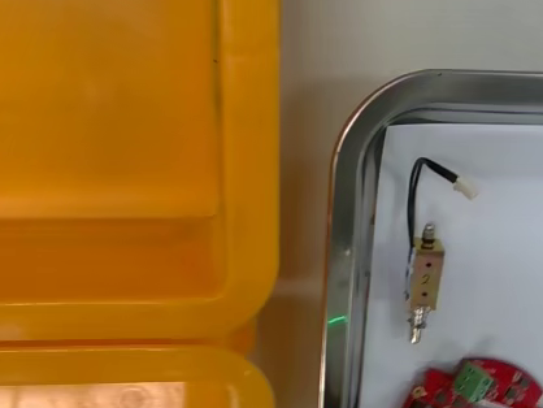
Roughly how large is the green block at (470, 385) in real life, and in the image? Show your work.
Actual span ~ 1.6 cm
Edges: (464, 396), (481, 369)
Apparent span = sqrt((481 - 464)**2 + (396 - 369)**2) = 32 px
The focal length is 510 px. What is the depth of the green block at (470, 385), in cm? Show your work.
Distance = focal length * actual span / apparent span = 510 * 1.6 / 32 = 25.5 cm
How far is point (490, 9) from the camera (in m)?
0.21
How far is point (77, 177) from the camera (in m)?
0.22
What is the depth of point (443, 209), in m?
0.23
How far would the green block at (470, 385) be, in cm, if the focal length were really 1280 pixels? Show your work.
Distance = focal length * actual span / apparent span = 1280 * 1.6 / 32 = 64.0 cm
